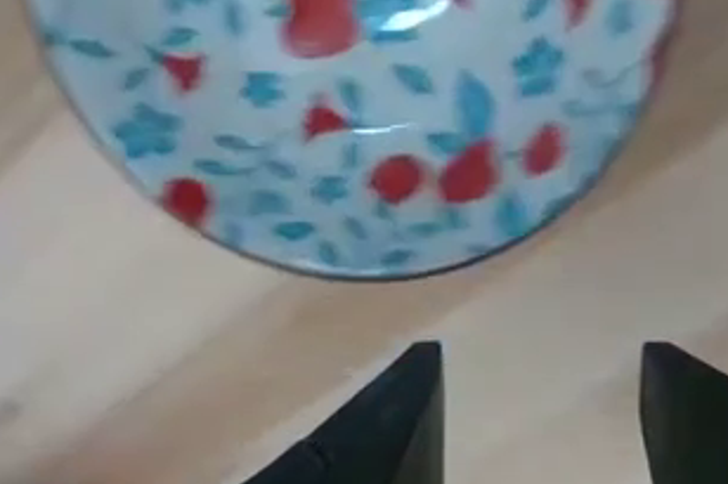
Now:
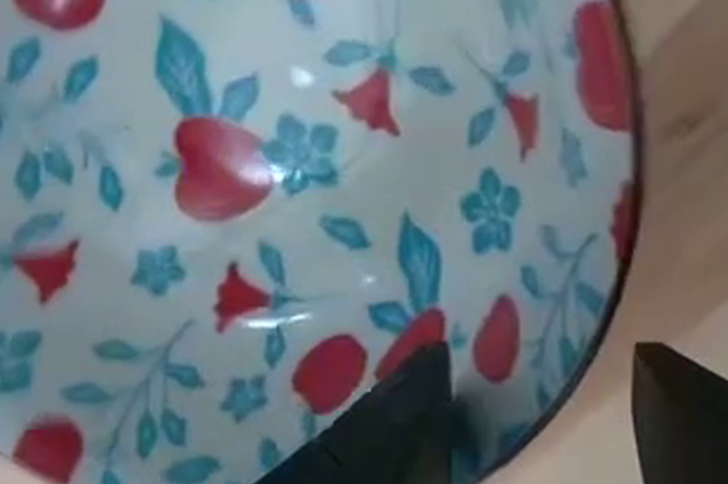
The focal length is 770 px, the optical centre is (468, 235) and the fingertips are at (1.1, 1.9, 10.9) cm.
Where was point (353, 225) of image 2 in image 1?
[419, 74]
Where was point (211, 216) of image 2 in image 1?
[306, 53]
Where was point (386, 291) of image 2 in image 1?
[444, 125]
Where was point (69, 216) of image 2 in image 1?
[201, 34]
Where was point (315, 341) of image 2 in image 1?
[385, 156]
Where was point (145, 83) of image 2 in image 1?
out of view
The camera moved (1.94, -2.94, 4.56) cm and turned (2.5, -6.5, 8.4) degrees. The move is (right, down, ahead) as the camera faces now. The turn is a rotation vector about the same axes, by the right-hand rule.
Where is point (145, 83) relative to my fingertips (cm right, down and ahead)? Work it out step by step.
Match in image 1: out of view, so can't triangulate
Depth: about 13.5 cm
Right of the camera = (x - centre x) * depth / focal length = (145 - 468) * 13.5 / 770 = -5.7 cm
Down from the camera = (y - centre y) * depth / focal length = (83 - 235) * 13.5 / 770 = -2.7 cm
Offset = (right, down, depth) - fingertips = (-5.7, -2.7, 13.5) - (1.1, 1.9, 10.9) = (-6.8, -4.6, 2.6) cm
Between the fingers? no
